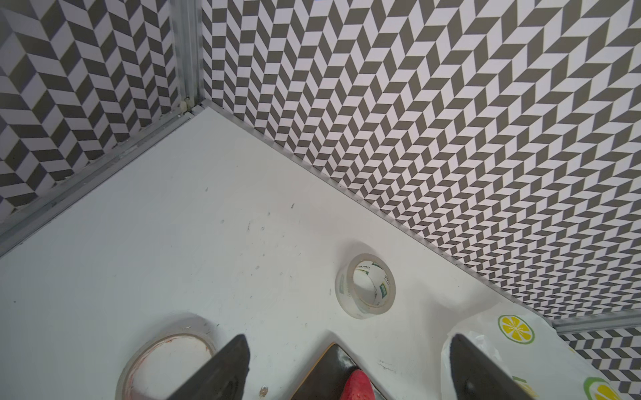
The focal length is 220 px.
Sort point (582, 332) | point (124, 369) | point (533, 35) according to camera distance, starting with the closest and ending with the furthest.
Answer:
point (124, 369)
point (533, 35)
point (582, 332)

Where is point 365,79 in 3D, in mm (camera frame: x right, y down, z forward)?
(35, -216, 369)

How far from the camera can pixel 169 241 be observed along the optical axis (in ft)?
1.081

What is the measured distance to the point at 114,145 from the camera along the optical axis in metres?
0.374

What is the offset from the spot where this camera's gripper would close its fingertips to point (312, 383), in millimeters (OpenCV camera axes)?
(-48, 172, 228)

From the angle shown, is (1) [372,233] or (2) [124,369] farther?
(1) [372,233]

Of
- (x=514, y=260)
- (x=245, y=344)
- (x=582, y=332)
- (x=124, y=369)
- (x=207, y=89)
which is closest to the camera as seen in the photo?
(x=245, y=344)

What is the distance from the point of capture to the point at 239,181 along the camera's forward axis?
16.71 inches

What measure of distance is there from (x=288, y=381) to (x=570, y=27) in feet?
1.853

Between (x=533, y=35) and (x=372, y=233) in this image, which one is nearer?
(x=533, y=35)

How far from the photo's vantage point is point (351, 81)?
0.375 meters

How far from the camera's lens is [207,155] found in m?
0.416

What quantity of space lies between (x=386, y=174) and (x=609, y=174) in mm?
376

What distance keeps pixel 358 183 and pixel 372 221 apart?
0.092 meters

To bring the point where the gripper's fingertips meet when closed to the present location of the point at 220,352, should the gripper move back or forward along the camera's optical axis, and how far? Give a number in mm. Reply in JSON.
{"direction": "back", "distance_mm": 18}

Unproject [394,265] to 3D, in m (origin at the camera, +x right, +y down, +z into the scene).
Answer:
(0.113, 0.101, 0.513)

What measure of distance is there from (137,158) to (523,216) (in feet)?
2.406

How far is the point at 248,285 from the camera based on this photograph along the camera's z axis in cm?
35.2

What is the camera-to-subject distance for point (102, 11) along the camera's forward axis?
268 millimetres

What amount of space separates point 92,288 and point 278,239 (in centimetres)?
23.8

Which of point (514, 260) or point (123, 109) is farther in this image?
point (514, 260)

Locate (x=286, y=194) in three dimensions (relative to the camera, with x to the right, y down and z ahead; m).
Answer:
(-0.119, -0.046, 0.461)

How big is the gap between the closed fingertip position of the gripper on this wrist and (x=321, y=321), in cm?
31.0

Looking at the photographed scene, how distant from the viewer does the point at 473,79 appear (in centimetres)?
33.2

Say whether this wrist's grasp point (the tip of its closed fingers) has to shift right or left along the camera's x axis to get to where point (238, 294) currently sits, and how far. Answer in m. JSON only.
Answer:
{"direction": "left", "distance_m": 0.162}

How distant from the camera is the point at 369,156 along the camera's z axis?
476 millimetres

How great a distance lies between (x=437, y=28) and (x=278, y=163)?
34.7cm
